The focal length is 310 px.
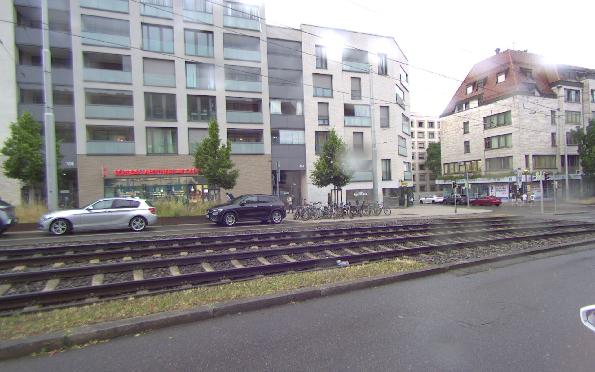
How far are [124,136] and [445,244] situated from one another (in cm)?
2792

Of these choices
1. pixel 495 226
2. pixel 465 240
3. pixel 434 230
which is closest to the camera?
pixel 465 240

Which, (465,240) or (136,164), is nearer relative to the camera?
(465,240)

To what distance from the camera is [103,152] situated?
25.0 m

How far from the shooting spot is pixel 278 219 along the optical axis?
17344mm

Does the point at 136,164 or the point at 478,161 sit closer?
the point at 136,164

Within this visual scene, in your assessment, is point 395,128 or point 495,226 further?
point 395,128

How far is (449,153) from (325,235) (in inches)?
2015

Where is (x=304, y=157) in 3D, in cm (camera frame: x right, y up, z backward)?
(46, 297, -3110)

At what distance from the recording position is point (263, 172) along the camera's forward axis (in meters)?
29.6

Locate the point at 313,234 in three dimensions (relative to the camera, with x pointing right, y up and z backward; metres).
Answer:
(0.51, -1.69, -11.69)

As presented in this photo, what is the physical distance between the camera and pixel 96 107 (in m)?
24.9

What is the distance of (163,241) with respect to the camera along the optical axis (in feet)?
30.6

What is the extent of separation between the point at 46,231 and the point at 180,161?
1518 centimetres

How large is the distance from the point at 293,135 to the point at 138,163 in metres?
14.3

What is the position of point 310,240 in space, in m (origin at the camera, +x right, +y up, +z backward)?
(0.36, -1.63, -9.90)

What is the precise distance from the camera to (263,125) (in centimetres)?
2955

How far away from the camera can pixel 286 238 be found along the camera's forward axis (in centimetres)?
970

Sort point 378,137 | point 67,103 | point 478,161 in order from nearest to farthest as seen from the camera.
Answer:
point 67,103 → point 378,137 → point 478,161

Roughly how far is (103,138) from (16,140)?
8021 mm

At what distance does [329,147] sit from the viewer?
24.0m

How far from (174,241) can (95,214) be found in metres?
5.62

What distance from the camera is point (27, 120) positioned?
57.9ft
